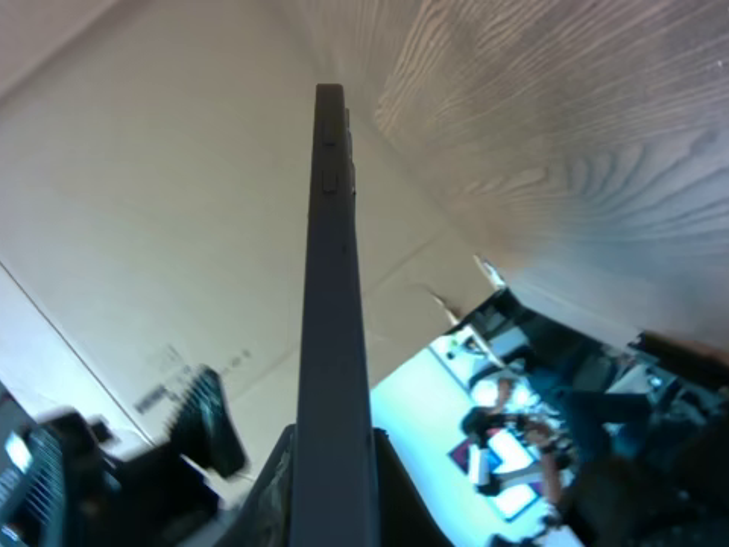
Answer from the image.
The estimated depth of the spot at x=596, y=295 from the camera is 51.7 cm.
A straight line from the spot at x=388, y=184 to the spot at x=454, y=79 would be 44.0 cm long.
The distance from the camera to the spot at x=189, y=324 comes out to 87.2 cm.
